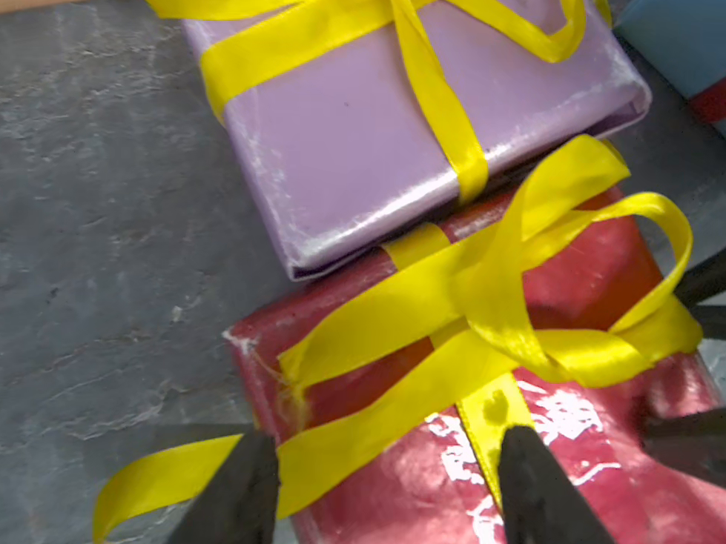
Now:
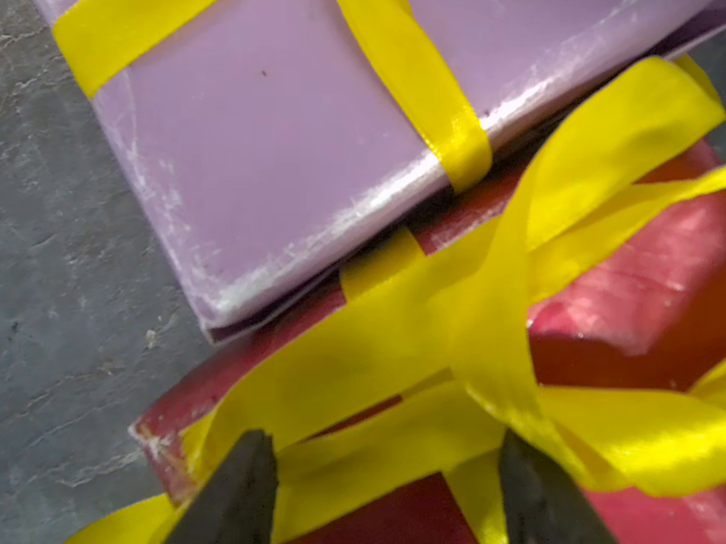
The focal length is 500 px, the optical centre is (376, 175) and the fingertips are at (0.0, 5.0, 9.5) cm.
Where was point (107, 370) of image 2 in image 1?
[134, 337]
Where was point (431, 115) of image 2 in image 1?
[455, 145]
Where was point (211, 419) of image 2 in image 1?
[307, 325]
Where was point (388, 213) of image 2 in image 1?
[421, 206]
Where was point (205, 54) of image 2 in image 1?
[309, 86]
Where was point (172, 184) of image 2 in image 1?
[279, 166]
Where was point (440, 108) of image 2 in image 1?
[461, 142]
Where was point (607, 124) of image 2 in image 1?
[562, 171]
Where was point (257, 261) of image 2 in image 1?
[333, 224]
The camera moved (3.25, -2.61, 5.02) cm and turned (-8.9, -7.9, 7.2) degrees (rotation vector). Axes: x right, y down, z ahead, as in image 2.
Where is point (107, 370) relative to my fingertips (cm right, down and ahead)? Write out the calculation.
Match in image 1: (134, 337)
Lens distortion: small
With the camera's turn undone = (134, 337) rotated by (8.9, 7.9, -7.2) degrees = (237, 271)
Shift in x = 237 - 107 = 130 px
Pixels from centre = 237 - 376 = -139 px
Depth = (focal length × move right - pixels from centre × move ahead) / shift = (500 × 3.25 - (-139) × 5.02) / 130 = (1625 - (-697.78)) / 130 = 2322.78 / 130 = 17.9 cm
Right of the camera ≈ -9.7 cm
Down from the camera ≈ 6.5 cm
From the fingertips = (right, down, depth) - fingertips = (-9.7, 6.5, 17.9) - (0.0, 5.0, 9.5) = (-9.7, 1.5, 8.4) cm
Between the fingers? no
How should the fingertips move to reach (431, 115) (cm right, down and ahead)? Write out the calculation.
Match in image 1: (455, 145)
Lens distortion: small
With the camera's turn undone = (455, 145) rotated by (8.9, 7.9, -7.2) degrees = (521, 49)
Shift in x = 521 - 431 = 90 px
Pixels from centre = 521 - 376 = 145 px
Depth = (focal length × move right - pixels from centre × move ahead) / shift = (500 × 3.25 - 145 × 5.02) / 90 = (1625 - 727.9) / 90 = 897.1 / 90 = 10.0 cm
Right of the camera = (x - centre x) × depth / focal length = (431 - 376) × 10.0 / 500 = 1.1 cm
Down from the camera = (y - centre y) × depth / focal length = (115 - 175) × 10.0 / 500 = -1.2 cm
From the fingertips = (right, down, depth) - fingertips = (1.1, -1.2, 10.0) - (0.0, 5.0, 9.5) = (1.1, -6.2, 0.5) cm
Between the fingers? no
